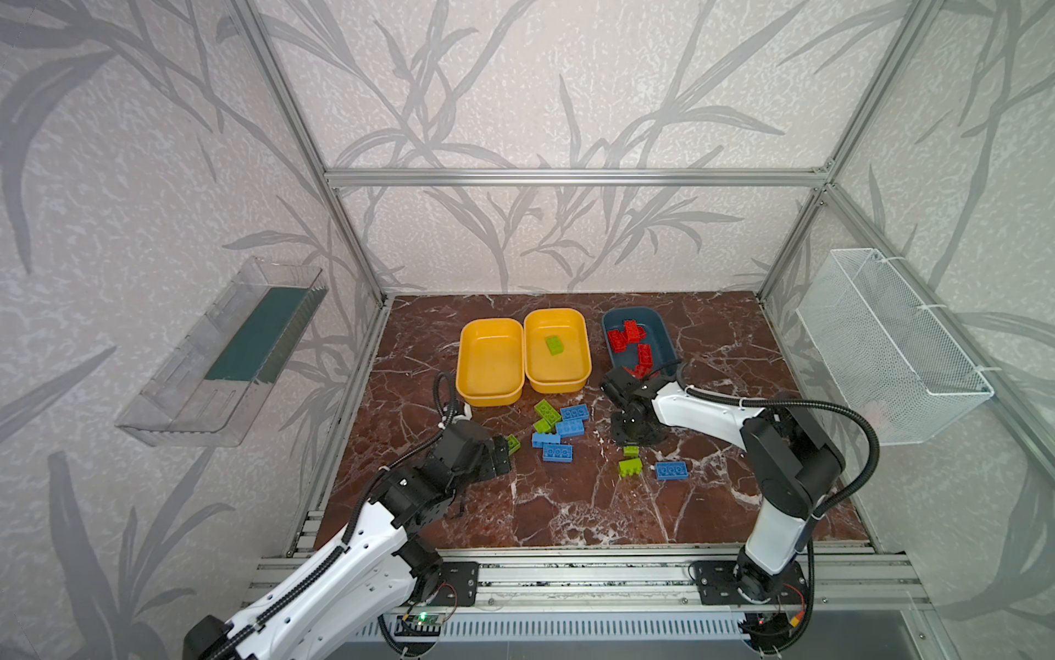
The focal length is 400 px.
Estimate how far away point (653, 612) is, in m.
0.725
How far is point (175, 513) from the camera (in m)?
0.613
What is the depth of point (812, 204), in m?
1.006
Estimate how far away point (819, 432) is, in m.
0.506
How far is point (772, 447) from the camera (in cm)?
48.4
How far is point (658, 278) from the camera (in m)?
1.237
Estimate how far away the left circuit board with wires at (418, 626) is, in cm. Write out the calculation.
Opposite edges: (395, 626), (441, 626)
Actual size ≈ 8.0 cm
Size in pixels = 441 − 395 = 46 px
Distance = focal length × actual size ÷ size in pixels = 400 × 8.0 ÷ 46 = 69.6 cm
